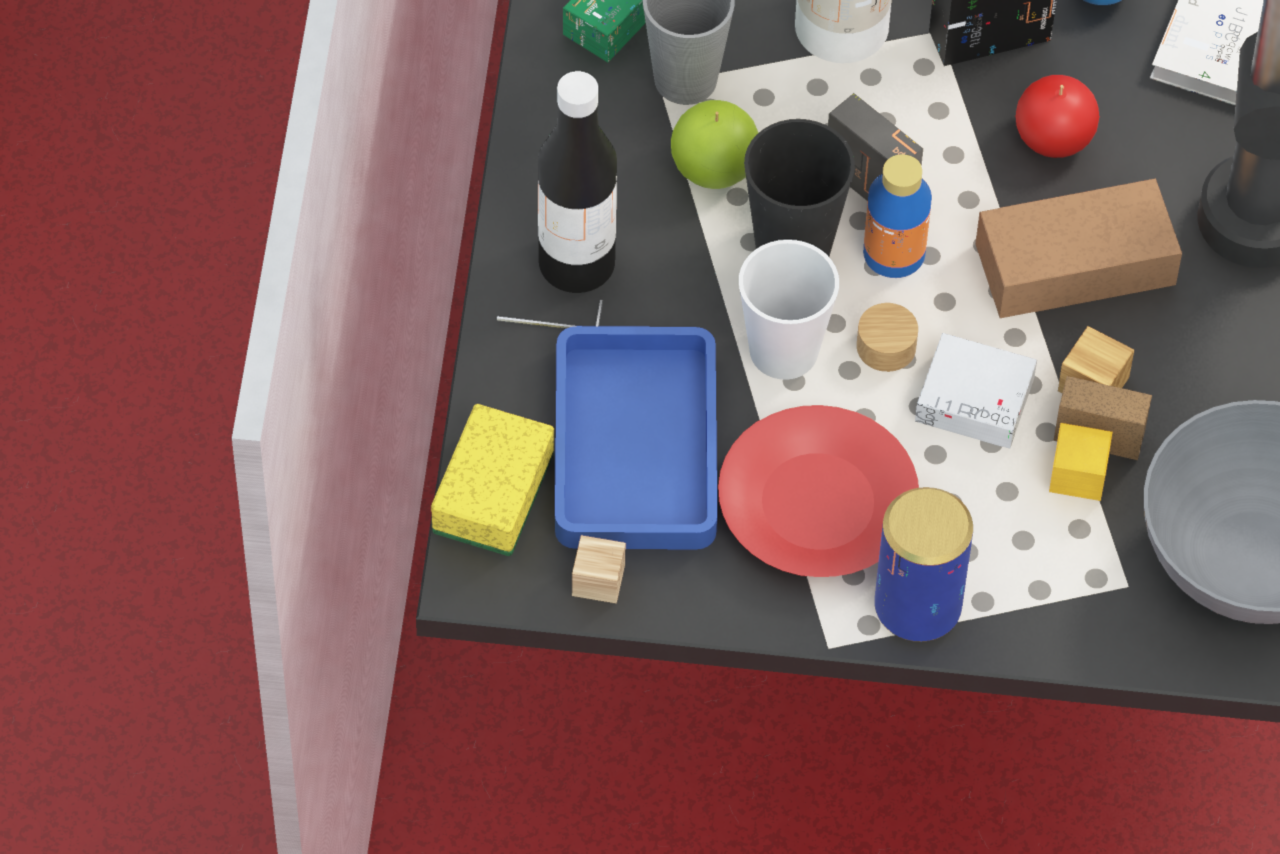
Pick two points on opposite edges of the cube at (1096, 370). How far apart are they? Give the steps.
Physical size ≈ 4.8 cm
Opposite edges: (1068, 356), (1123, 384)
Size in the image = √((1123 - 1068)² + (384 - 356)²) = 62 px
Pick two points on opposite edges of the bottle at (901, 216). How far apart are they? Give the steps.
Physical size ≈ 4.8 cm
Opposite edges: (867, 213), (929, 219)
Size in the image = √((929 - 867)² + (219 - 213)²) = 62 px
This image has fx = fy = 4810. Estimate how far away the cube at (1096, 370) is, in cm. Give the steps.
Depth = focal length · physical size / size in the image = 4810 · 4.8 / 62 = 372.4 cm
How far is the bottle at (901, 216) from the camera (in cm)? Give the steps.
Depth = focal length · physical size / size in the image = 4810 · 4.8 / 62 = 372.4 cm
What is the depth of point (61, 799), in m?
4.53
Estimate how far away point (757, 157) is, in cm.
370.7
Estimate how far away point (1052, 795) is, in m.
4.55
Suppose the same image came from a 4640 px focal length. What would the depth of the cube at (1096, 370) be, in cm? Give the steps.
Depth = focal length · physical size / size in the image = 4640 · 4.8 / 62 = 359.2 cm
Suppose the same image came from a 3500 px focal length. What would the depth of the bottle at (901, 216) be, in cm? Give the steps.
Depth = focal length · physical size / size in the image = 3500 · 4.8 / 62 = 271.0 cm
